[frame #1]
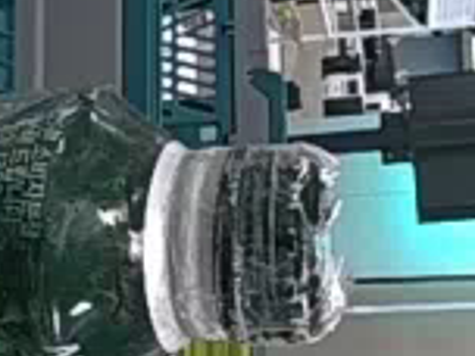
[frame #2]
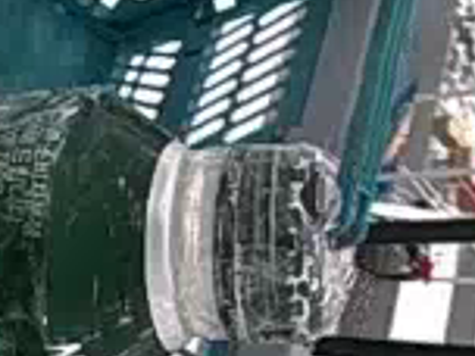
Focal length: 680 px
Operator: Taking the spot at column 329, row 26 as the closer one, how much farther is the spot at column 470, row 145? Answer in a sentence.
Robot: It's 1.54 metres farther away.
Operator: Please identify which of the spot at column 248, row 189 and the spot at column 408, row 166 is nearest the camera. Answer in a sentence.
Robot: It's the spot at column 248, row 189.
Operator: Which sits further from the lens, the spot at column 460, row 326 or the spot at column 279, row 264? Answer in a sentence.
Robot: The spot at column 460, row 326, it's more distant.
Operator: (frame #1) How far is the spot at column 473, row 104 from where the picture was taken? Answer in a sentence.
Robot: It's about 1.47 metres away.
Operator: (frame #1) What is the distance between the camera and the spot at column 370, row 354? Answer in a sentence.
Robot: Its depth is about 2.11 metres.
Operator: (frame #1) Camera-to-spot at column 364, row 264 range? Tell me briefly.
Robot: About 2.20 metres from the camera.
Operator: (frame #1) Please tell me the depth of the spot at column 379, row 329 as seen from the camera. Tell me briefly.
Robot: 2.12 metres or so.
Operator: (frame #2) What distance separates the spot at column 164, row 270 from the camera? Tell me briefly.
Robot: Roughly 0.13 metres from the viewpoint.
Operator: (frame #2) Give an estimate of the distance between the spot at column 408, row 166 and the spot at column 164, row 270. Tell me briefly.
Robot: About 1.82 metres apart.
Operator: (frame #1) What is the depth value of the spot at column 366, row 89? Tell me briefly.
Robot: 7.93 metres or so.
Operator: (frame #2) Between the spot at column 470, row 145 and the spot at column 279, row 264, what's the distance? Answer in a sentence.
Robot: The distance is about 1.88 metres.
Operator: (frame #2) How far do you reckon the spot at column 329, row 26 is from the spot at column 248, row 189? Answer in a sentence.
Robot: I get 0.23 metres.
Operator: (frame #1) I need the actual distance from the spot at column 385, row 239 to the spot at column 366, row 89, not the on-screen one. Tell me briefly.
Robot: roughly 5.94 metres
